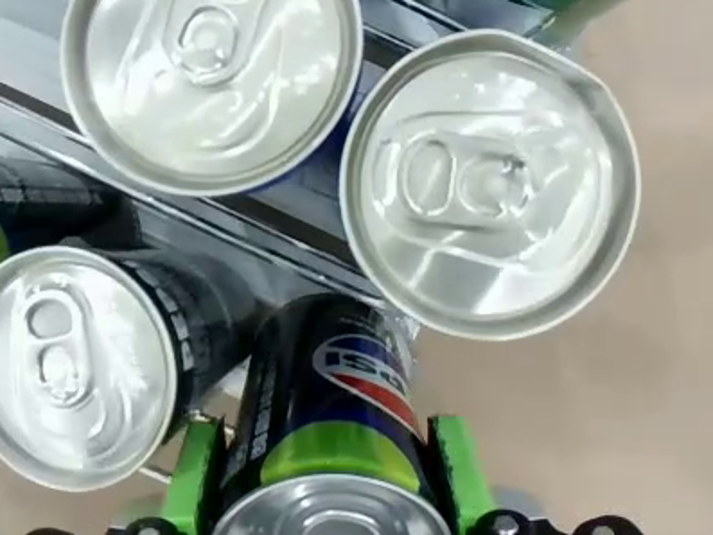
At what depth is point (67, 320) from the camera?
126 millimetres

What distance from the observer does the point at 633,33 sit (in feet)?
0.79

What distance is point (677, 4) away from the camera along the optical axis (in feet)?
0.78

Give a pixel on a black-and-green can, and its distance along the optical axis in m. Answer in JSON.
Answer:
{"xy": [331, 426], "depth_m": 0.124}

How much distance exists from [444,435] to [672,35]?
20.6 cm

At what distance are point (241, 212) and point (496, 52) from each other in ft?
0.49

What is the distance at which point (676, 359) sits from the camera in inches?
10.29

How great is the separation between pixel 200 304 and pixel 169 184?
53mm

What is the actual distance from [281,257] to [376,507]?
14.1 cm

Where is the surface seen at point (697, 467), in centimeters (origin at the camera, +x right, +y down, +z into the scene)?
(16.4, 9.6, 27.0)

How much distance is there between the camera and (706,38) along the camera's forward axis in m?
0.24

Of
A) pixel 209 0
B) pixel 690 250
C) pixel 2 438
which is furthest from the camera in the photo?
pixel 690 250

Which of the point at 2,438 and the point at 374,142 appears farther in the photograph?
the point at 2,438

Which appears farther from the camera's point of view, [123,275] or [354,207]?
[123,275]

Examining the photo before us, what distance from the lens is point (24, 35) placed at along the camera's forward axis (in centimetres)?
22.7

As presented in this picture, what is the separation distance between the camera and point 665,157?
0.815 feet

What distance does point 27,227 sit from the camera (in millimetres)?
153

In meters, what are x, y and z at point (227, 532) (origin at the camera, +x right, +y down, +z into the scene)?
(-0.023, 0.049, 0.111)
